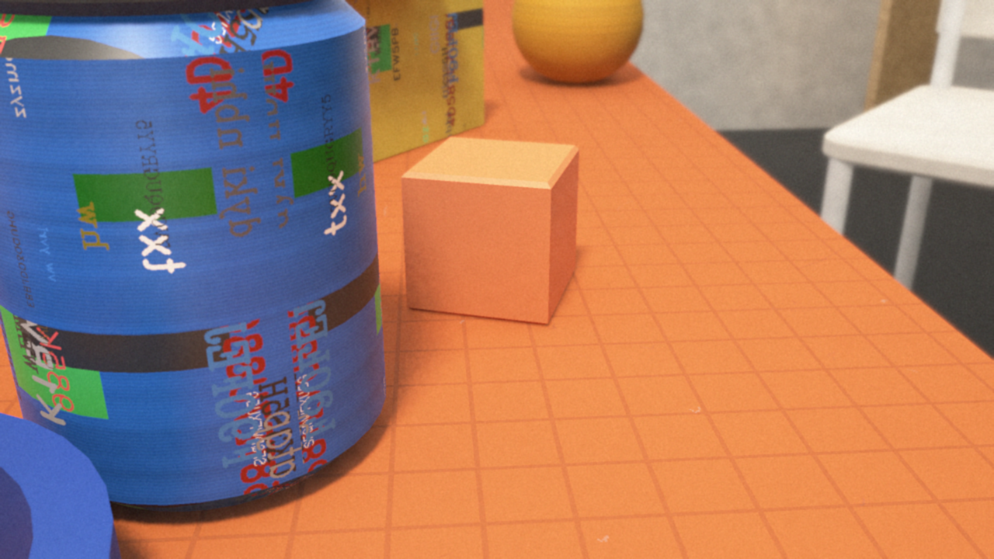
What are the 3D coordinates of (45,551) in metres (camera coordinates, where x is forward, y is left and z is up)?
(0.112, 0.056, -0.034)

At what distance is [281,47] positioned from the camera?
0.429ft

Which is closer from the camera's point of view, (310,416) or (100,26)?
(100,26)

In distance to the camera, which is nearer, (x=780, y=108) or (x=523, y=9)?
(x=523, y=9)

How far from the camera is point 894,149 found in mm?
1036

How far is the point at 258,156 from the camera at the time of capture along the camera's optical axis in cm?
13.3

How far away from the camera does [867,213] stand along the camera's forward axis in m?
2.226

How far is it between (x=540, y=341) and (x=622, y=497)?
6.2 centimetres

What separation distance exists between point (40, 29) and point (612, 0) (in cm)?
37.9

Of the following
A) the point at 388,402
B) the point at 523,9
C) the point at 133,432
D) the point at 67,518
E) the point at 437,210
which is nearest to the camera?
the point at 67,518

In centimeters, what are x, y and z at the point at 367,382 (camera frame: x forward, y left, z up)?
(16.7, 2.4, -1.9)

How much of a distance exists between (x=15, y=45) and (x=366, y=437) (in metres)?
0.093

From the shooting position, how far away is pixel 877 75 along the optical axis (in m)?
2.520

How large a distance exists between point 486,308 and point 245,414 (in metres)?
0.089

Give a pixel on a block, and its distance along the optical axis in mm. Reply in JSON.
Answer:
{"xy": [491, 228], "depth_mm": 216}

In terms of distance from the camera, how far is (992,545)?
0.149 m

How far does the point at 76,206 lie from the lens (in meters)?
0.129

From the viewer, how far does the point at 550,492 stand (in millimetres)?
162
